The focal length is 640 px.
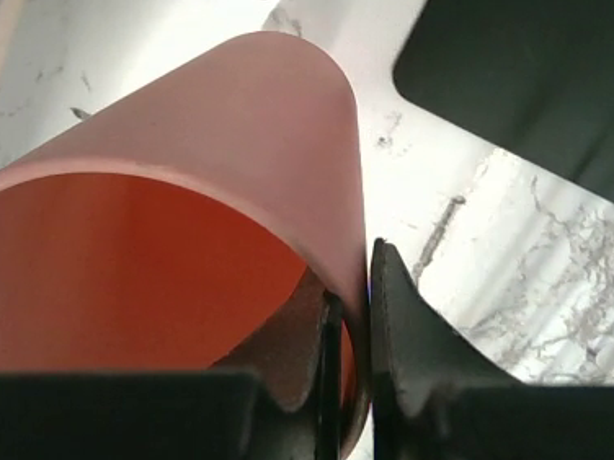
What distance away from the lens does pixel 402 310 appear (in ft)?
0.33

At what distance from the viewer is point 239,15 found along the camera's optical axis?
0.884 ft

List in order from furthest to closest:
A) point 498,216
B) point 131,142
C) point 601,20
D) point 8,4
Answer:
1. point 498,216
2. point 601,20
3. point 8,4
4. point 131,142

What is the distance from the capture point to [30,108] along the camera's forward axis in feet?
0.99

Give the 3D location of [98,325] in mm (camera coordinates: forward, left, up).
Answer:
(159, 49, -22)

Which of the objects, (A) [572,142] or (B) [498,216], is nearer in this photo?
(A) [572,142]

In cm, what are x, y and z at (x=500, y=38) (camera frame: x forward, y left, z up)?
(25.7, -8.1, 8.0)

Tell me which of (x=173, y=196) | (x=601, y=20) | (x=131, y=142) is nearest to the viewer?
(x=131, y=142)

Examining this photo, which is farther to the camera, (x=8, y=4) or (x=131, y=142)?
(x=8, y=4)

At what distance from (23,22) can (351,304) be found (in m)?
0.24

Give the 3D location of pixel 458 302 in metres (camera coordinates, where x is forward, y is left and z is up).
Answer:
(0.318, -0.075, -0.036)

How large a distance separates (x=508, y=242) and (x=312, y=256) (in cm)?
21.6

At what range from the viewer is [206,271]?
7.21 inches

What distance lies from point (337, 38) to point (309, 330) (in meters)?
0.20

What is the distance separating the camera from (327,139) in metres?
0.15

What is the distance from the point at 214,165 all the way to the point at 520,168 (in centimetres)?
21.0

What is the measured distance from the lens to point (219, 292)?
0.18 meters

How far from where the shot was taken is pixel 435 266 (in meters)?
0.31

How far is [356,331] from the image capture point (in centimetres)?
9.4

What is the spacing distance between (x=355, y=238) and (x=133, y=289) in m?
0.07

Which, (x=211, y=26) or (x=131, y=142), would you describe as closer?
(x=131, y=142)

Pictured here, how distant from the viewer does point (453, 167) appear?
287mm

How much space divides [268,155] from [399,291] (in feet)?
0.11
